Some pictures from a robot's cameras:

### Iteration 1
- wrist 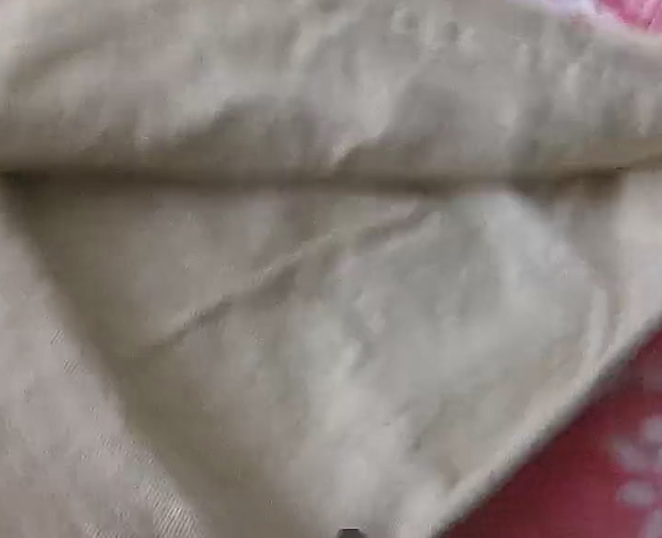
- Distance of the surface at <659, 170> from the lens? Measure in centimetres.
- 27 centimeters
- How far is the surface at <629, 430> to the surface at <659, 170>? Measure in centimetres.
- 11 centimeters
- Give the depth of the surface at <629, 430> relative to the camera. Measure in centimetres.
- 25 centimeters
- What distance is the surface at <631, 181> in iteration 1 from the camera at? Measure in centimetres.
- 26 centimeters

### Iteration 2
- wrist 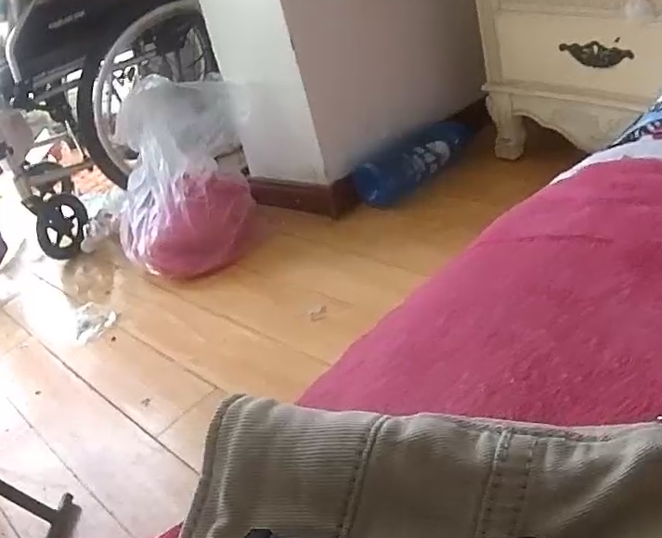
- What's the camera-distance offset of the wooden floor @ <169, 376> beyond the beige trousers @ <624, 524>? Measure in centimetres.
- 99 centimeters
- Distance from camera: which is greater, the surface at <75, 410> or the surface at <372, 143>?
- The surface at <372, 143>
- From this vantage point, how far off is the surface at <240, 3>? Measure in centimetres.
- 129 centimeters
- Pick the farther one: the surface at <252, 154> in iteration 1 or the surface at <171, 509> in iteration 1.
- The surface at <252, 154> in iteration 1

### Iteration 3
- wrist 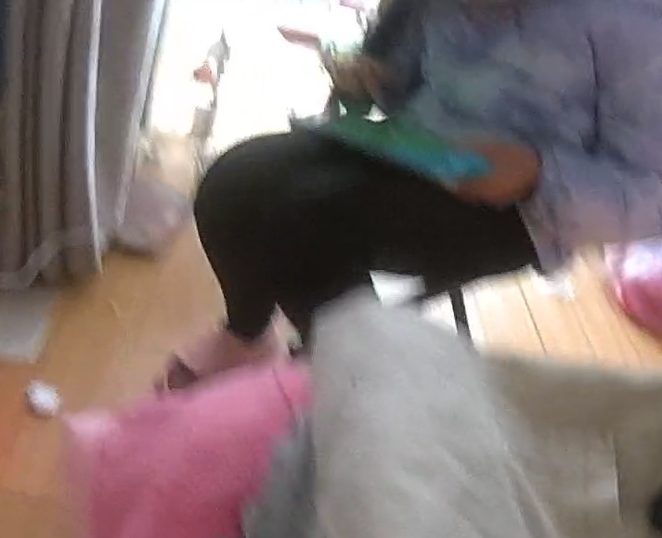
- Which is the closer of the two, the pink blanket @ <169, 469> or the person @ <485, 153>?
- The pink blanket
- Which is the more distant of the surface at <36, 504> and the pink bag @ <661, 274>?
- The pink bag @ <661, 274>
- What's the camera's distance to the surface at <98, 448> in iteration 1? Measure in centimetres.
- 14 centimeters

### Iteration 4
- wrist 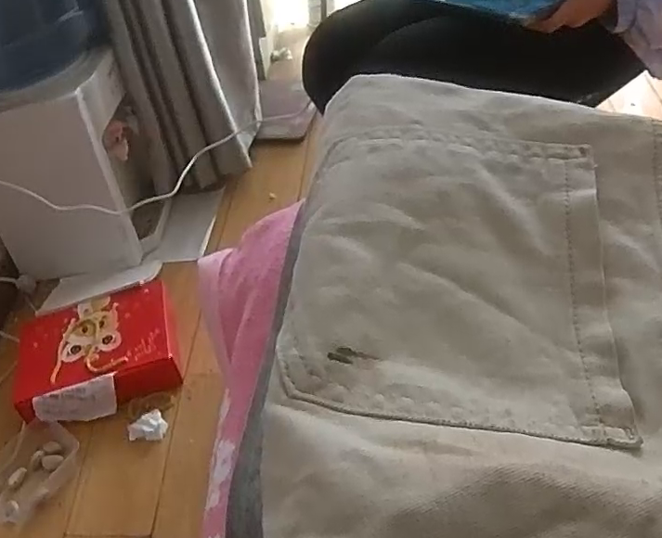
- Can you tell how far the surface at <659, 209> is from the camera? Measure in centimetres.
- 24 centimeters
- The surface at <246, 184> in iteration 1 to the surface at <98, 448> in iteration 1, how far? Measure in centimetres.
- 8 centimeters
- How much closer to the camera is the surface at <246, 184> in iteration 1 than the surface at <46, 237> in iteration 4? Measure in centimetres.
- 92 centimeters
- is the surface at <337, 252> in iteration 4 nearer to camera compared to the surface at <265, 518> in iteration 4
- No
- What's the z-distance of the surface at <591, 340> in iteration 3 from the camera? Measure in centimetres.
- 140 centimeters
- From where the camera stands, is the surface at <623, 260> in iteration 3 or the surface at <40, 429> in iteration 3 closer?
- The surface at <40, 429> in iteration 3
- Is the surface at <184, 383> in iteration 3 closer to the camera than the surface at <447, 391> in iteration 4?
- No
